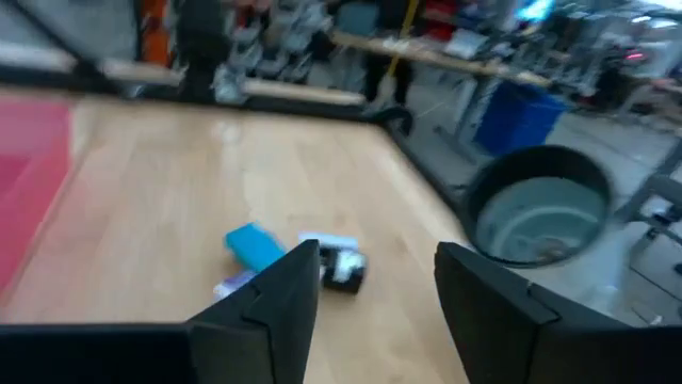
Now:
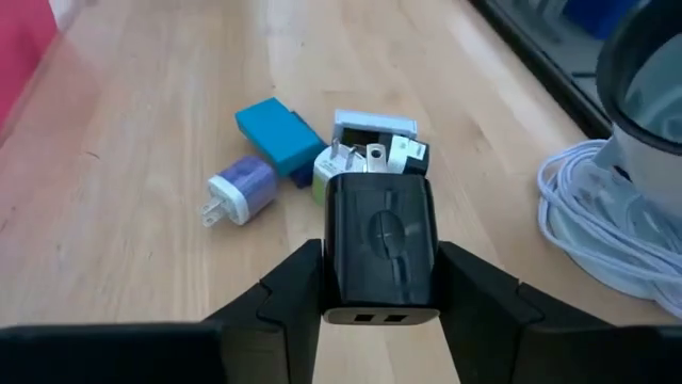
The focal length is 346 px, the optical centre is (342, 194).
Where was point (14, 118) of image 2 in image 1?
[39, 240]
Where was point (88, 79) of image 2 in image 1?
[100, 207]
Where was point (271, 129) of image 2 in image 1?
[253, 247]
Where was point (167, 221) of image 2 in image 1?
[171, 320]
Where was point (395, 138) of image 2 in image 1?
[343, 252]
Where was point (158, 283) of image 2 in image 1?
hidden
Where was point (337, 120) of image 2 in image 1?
[300, 238]
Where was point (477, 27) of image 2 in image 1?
[399, 164]
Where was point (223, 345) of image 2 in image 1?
on the gripper
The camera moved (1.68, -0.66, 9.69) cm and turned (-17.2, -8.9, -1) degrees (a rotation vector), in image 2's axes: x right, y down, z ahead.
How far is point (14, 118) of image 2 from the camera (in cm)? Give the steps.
Same point in image 1: (39, 240)
Lens distortion: small
Without the rotation = (39, 240) rotated by (17.2, 8.9, 1) degrees = (122, 131)
Disparity in x = 122 - 14 = 108 px
Pixels from centre = 122 - 342 = -220 px
Depth = (focal length × move right - pixels from centre × move ahead) / disparity = (346 × 1.68 - (-220) × 9.69) / 108 = (581.28 - (-2131.8)) / 108 = 2713.08 / 108 = 25.1 cm
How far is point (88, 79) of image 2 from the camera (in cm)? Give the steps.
Same point in image 1: (100, 207)
Lens distortion: small
Without the rotation = (100, 207) rotated by (17.2, 8.9, 1) degrees = (167, 101)
Disparity in x = 167 - 88 = 79 px
Pixels from centre = 167 - 342 = -175 px
Depth = (focal length × move right - pixels from centre × move ahead) / disparity = (346 × 1.68 - (-175) × 9.69) / 79 = (581.28 - (-1695.75)) / 79 = 2277.03 / 79 = 28.8 cm
